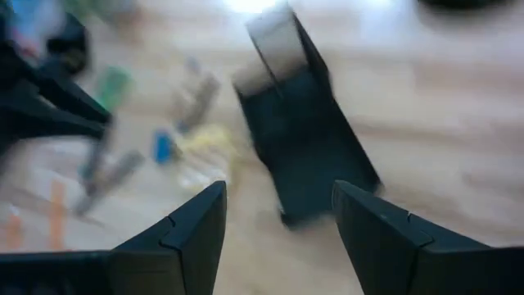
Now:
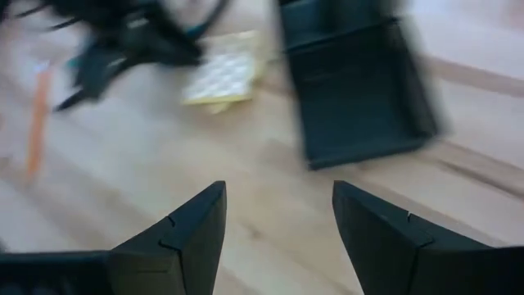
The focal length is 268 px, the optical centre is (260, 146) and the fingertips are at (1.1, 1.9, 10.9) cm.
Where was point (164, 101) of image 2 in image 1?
[163, 192]
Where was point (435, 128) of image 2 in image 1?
[378, 179]
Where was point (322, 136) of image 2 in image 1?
[294, 200]
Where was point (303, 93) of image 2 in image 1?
[273, 166]
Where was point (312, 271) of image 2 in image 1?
out of view
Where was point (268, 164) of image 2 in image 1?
[258, 230]
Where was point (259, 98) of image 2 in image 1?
[242, 178]
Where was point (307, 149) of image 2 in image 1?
[284, 212]
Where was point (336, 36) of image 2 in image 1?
[292, 119]
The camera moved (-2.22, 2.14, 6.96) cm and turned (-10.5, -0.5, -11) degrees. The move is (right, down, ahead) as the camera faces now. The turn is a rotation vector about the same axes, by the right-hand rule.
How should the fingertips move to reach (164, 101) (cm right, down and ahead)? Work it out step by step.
In image 1: (163, 192)
Lens distortion: small
With the camera's turn undone = (163, 192) rotated by (10.5, 0.5, 11) degrees = (164, 124)
Parallax in y = 124 - 101 = 23 px
Pixels from centre = 124 - 146 = -22 px
Depth = (focal length * move down - pixels from centre * move ahead) / parallax = (268 * 2.14 - (-22) * 6.96) / 23 = (573.52 - (-153.12)) / 23 = 726.64 / 23 = 31.6 cm
Right of the camera = (x - centre x) * depth / focal length = (164 - 260) * 31.6 / 268 = -11.3 cm
Down from the camera = (y - centre y) * depth / focal length = (101 - 146) * 31.6 / 268 = -5.3 cm
From the fingertips = (right, down, depth) - fingertips = (-11.3, -5.3, 31.6) - (1.1, 1.9, 10.9) = (-12.4, -7.2, 20.7) cm
Would closing now pinch that exact spot? no
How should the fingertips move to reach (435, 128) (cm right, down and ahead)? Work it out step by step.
In image 1: (378, 179)
Lens distortion: small
With the camera's turn undone = (378, 179) rotated by (10.5, 0.5, 11) degrees = (375, 152)
Parallax in x = 375 - 435 = -60 px
Pixels from centre = 375 - 260 = 115 px
Depth = (focal length * move right - pixels from centre * move ahead) / parallax = (268 * (-2.22) - 115 * 6.96) / (-60) = (-594.96 - 800.4) / (-60) = -1395.36 / (-60) = 23.3 cm
Right of the camera: about 15.4 cm
Down from the camera: about -1.6 cm
From the fingertips = (right, down, depth) - fingertips = (15.4, -1.6, 23.3) - (1.1, 1.9, 10.9) = (14.3, -3.5, 12.4) cm
Would closing now pinch that exact spot? no
